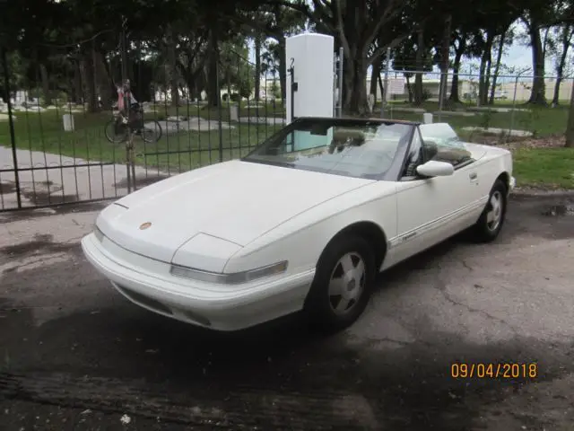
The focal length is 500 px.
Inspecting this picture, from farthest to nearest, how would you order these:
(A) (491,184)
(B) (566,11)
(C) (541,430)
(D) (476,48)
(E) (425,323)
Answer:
(D) (476,48) > (B) (566,11) > (A) (491,184) > (E) (425,323) > (C) (541,430)

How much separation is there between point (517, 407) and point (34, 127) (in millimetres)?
19012

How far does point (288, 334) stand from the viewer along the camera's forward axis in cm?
362

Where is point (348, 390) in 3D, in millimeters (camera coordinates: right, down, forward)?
(362, 1028, 2955)

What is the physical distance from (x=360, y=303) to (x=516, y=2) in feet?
64.7

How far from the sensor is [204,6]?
57.0 ft

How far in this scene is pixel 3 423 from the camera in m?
2.64

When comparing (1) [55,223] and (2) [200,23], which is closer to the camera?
(1) [55,223]

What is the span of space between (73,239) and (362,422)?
4307 millimetres

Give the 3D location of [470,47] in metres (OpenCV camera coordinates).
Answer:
(17.53, -16.07, 47.94)

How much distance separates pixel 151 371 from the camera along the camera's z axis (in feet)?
10.3

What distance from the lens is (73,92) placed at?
7.17 m

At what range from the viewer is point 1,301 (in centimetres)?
413

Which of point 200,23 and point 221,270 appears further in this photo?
point 200,23

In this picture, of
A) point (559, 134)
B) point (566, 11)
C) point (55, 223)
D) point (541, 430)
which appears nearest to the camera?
point (541, 430)

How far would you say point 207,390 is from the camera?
2.94 metres

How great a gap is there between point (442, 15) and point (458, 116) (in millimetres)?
4319

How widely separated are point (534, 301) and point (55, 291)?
13.4ft

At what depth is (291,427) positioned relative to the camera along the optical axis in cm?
262

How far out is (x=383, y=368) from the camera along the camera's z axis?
3.18 metres

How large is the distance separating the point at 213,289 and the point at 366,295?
1.40 metres

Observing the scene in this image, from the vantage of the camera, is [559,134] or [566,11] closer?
[559,134]

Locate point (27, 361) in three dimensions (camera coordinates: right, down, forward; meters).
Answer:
(-1.68, 0.94, 3.24)
